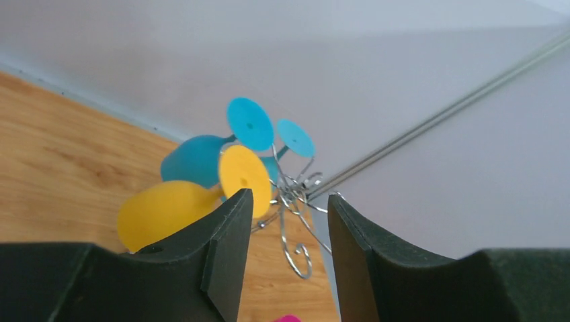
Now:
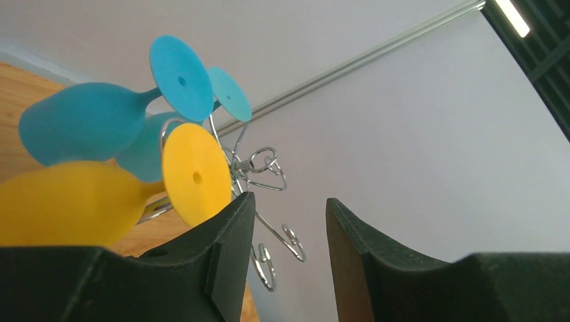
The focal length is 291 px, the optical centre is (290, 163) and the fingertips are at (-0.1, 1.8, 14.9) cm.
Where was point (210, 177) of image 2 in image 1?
[255, 185]
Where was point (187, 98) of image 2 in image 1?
[253, 136]
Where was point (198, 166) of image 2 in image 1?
[247, 175]
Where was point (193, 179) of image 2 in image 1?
[240, 183]
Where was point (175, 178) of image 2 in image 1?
[228, 181]
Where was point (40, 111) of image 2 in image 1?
[171, 156]
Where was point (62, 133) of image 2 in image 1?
[180, 167]
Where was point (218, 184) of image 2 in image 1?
[260, 190]
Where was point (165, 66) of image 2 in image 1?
[238, 117]
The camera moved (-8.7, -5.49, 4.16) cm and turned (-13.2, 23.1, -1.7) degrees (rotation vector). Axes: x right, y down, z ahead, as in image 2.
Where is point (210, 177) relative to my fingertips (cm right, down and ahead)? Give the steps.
In image 1: (255, 185)
Lens distortion: small
Without the rotation = (255, 185) rotated by (13.2, -23.1, 1.7) degrees = (121, 112)
Shift in x = 121 - 210 = -89 px
Pixels from centre = 121 - 290 = -169 px
Depth = (focal length · move right - pixels from centre · move ahead) / shift = (291 · (-8.7) - (-169) · 4.16) / (-89) = (-2531.7 - (-703.04)) / (-89) = -1828.66 / (-89) = 20.5 cm
Right of the camera = (x - centre x) · depth / focal length = (210 - 290) · 20.5 / 291 = -5.6 cm
Down from the camera = (y - centre y) · depth / focal length = (177 - 163) · 20.5 / 291 = 1.0 cm
Offset = (right, down, depth) - fingertips = (-5.6, 1.0, 20.5) - (-0.1, 1.8, 14.9) = (-5.5, -0.8, 5.6) cm
Between the fingers? no
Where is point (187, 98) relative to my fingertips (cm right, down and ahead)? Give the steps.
In image 1: (253, 136)
Lens distortion: small
Without the rotation = (253, 136) rotated by (13.2, -23.1, 1.7) degrees = (115, 51)
Shift in x = 115 - 187 = -72 px
Pixels from centre = 115 - 290 = -175 px
Depth = (focal length · move right - pixels from centre · move ahead) / shift = (291 · (-8.7) - (-175) · 4.16) / (-72) = (-2531.7 - (-728)) / (-72) = -1803.7 / (-72) = 25.1 cm
Right of the camera = (x - centre x) · depth / focal length = (187 - 290) · 25.1 / 291 = -8.9 cm
Down from the camera = (y - centre y) · depth / focal length = (98 - 163) · 25.1 / 291 = -5.6 cm
Offset = (right, down, depth) - fingertips = (-8.9, -5.6, 25.1) - (-0.1, 1.8, 14.9) = (-8.8, -7.4, 10.2) cm
Between the fingers? no
